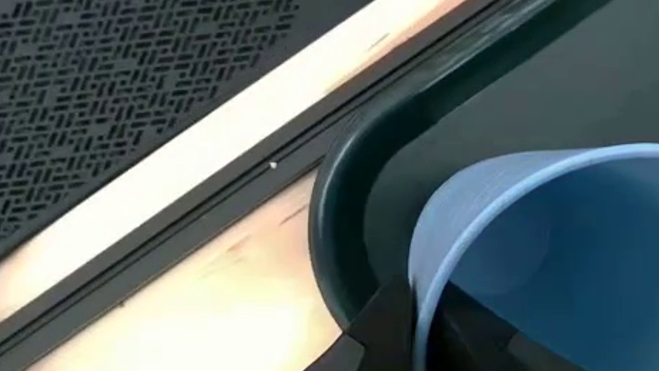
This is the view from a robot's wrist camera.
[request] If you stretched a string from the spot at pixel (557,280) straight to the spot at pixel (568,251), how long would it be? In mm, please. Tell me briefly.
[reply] approx 11 mm
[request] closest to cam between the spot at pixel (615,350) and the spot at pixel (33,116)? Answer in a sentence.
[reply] It looks like the spot at pixel (615,350) is nearer.
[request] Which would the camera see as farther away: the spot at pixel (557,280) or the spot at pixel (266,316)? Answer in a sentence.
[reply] The spot at pixel (266,316) sits farther back.
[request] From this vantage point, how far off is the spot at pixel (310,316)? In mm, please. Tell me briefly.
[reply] Estimated at 210 mm.
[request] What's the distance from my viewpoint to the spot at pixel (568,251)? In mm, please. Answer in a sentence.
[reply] Its depth is about 158 mm.
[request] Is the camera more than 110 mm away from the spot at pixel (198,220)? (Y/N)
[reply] Y.
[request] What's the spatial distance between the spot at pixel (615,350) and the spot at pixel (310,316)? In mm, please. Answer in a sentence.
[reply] My estimate is 128 mm.
